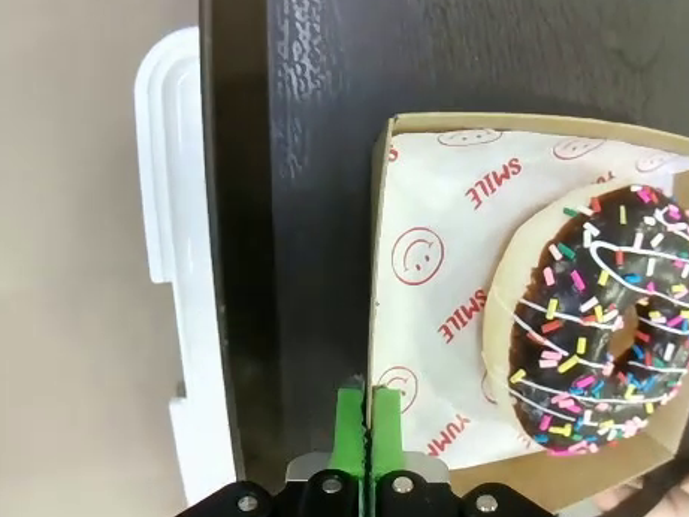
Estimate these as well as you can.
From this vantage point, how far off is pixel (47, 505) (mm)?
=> Roughly 450 millimeters.
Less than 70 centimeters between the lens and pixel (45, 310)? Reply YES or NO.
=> YES
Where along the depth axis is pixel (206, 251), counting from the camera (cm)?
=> Around 40.0 centimeters.
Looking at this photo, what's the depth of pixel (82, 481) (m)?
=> I'd estimate 0.446 meters.
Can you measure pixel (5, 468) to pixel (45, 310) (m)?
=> 0.189 meters
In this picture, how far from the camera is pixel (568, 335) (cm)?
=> Approximately 15.1 centimeters.
